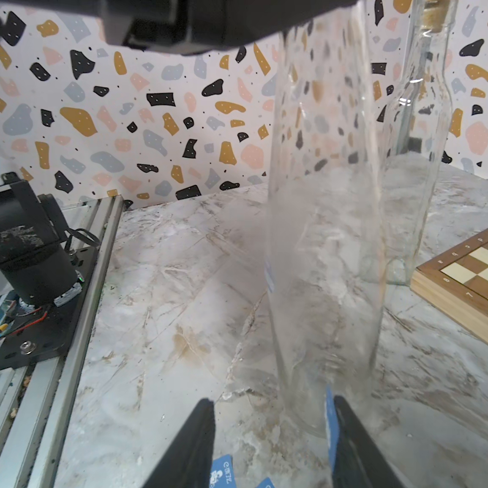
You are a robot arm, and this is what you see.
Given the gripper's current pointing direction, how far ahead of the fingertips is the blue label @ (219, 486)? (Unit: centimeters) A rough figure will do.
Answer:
5 cm more.
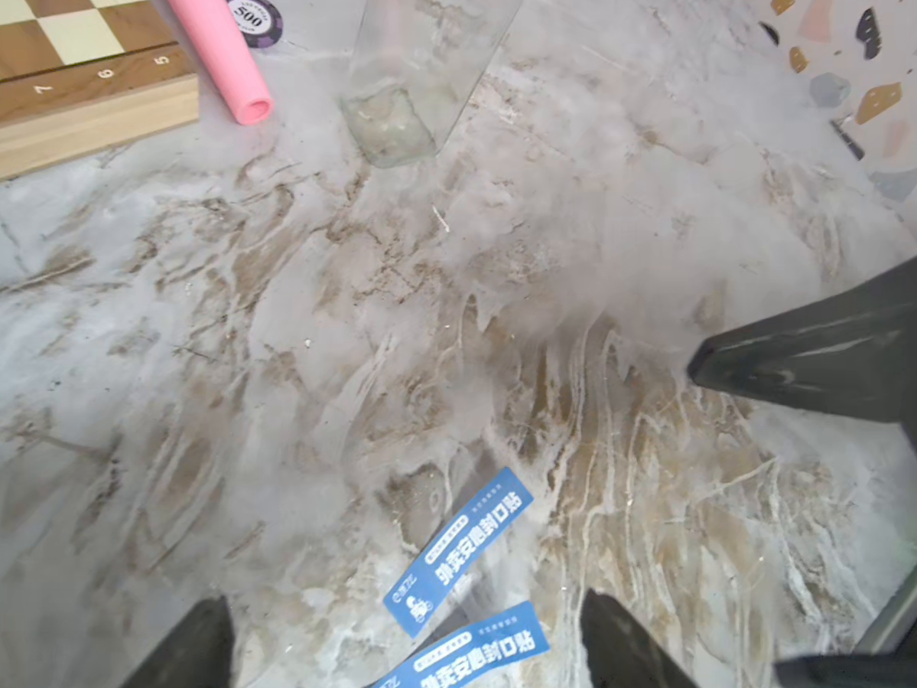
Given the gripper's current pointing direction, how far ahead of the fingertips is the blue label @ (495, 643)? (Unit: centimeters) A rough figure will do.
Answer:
7 cm more.
